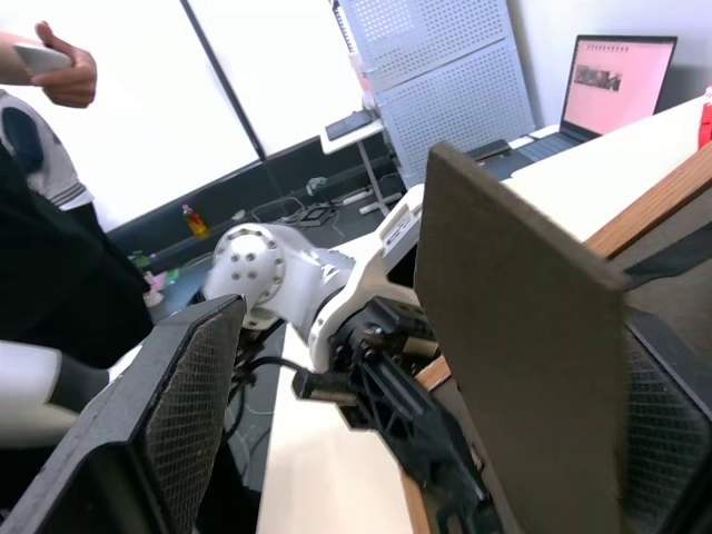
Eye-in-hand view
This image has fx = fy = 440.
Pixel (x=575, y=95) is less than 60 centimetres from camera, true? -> no
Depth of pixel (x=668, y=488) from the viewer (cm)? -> ~6.3 centimetres
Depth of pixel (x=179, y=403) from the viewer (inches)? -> ~2.6 inches
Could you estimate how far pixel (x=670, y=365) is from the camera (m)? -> ~0.065 metres
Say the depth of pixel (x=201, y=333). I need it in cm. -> ~7.8 centimetres
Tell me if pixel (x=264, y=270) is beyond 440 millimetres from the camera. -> no
